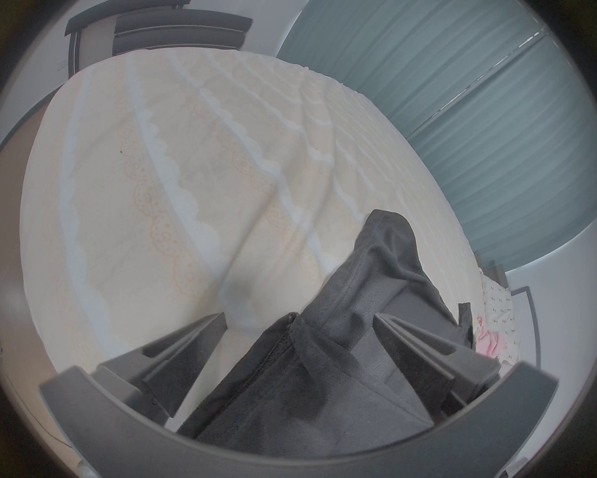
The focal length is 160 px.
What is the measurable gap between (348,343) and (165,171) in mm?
177

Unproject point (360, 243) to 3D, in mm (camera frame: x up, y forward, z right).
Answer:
(-4, 145, 58)

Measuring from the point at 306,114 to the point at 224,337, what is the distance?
30.2 centimetres

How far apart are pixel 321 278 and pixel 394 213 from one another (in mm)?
124

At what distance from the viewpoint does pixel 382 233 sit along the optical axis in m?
0.155

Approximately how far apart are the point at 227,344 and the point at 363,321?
0.318 ft

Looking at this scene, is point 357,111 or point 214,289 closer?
point 214,289

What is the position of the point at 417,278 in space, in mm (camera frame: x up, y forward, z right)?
(-47, 161, 142)

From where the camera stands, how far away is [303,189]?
0.482 feet

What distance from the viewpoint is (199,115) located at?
0.396 ft

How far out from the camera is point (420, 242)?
0.258 m

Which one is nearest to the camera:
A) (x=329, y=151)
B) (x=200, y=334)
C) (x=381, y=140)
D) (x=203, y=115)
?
(x=200, y=334)

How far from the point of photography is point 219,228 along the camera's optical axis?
97 millimetres

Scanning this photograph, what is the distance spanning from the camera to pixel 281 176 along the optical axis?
139 mm

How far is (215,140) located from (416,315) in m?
0.293

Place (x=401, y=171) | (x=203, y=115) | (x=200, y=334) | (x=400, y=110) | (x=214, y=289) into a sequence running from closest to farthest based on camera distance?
(x=200, y=334) → (x=214, y=289) → (x=203, y=115) → (x=401, y=171) → (x=400, y=110)

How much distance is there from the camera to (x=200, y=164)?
10.4 cm

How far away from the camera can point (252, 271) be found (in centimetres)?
9.8

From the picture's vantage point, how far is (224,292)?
0.085 m

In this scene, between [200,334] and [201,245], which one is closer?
[200,334]

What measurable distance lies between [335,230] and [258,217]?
0.238 ft

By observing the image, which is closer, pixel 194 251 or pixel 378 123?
pixel 194 251

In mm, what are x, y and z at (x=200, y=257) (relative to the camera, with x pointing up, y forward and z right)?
(-11, 85, -57)
